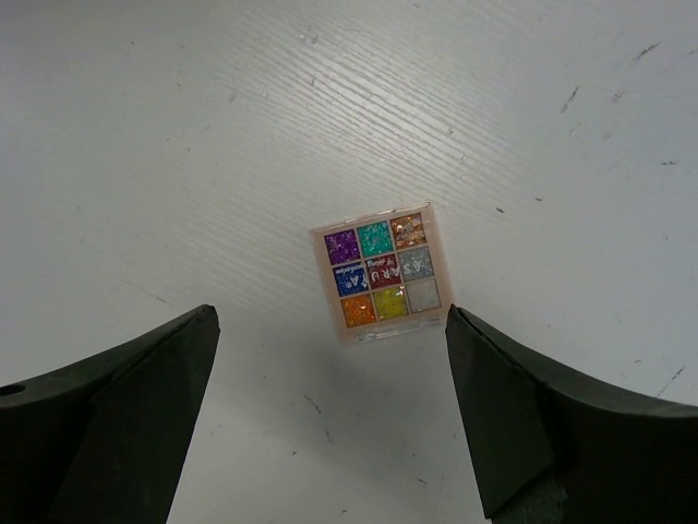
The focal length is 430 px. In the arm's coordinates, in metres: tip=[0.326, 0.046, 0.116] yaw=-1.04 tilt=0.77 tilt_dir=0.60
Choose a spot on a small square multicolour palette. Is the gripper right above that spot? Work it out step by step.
Small square multicolour palette: at (382, 259)
Where the gripper would land: (350, 277)
Error right in the picture ≈ 0.018 m
Error up in the picture ≈ 0.010 m
Picture right, in the arm's axes = (cos(yaw), sin(yaw)) = (cos(-1.04), sin(-1.04)) = (0.506, -0.862)
Picture up, in the arm's axes = (-sin(yaw), cos(yaw)) = (0.862, 0.506)
Move = error right * picture right + error up * picture up = 0.018 * (0.506, -0.862) + 0.010 * (0.862, 0.506) = (0.018, -0.010) m
Target = tip + move = (0.326, 0.046) + (0.018, -0.010) = (0.344, 0.036) m
Distance to move = sqrt(0.018^2 + (-0.010)^2) = 0.021 m
Lined up (within 0.02 m)? 0.021 >= 0.02, so no
